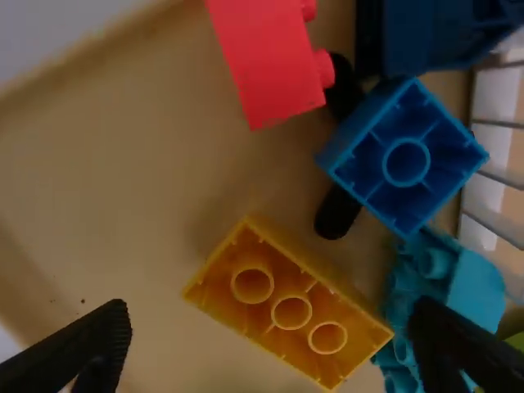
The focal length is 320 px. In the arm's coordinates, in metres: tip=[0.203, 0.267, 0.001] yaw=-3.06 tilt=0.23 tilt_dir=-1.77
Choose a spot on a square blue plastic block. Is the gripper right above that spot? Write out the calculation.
Square blue plastic block: at (406, 163)
Spot straight below the gripper: (268, 294)
Error right in the image ~ 0.041 m
Error up in the image ~ 0.045 m
Image right, in the arm's axes = (cos(yaw), sin(yaw)) = (cos(-3.06), sin(-3.06)) = (-0.997, -0.082)
Image up, in the arm's axes = (-sin(yaw), cos(yaw)) = (0.082, -0.997)
Move = error right * image right + error up * image up = 0.041 * (-0.997, -0.082) + 0.045 * (0.082, -0.997) = (-0.037, -0.048) m
Target = tip + move = (0.203, 0.267) + (-0.037, -0.048) = (0.166, 0.219) m
Length of the move = sqrt((-0.037)**2 + (-0.048)**2) = 0.061 m
Lined up (within 0.02 m)? 0.061 >= 0.02, so no
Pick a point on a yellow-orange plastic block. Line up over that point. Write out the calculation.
Yellow-orange plastic block: at (293, 311)
Spot straight below the gripper: (268, 294)
Error right in the image ~ 0.008 m
Error up in the image ~ -0.009 m
Image right, in the arm's axes = (cos(yaw), sin(yaw)) = (cos(-3.06), sin(-3.06)) = (-0.997, -0.082)
Image up, in the arm's axes = (-sin(yaw), cos(yaw)) = (0.082, -0.997)
Move = error right * image right + error up * image up = 0.008 * (-0.997, -0.082) + (-0.009) * (0.082, -0.997) = (-0.009, 0.008) m
Target = tip + move = (0.203, 0.267) + (-0.009, 0.008) = (0.194, 0.275) m
Length of the move = sqrt((-0.009)**2 + 0.008**2) = 0.012 m
Lined up already (within 0.02 m)? 0.012 < 0.02, so yes
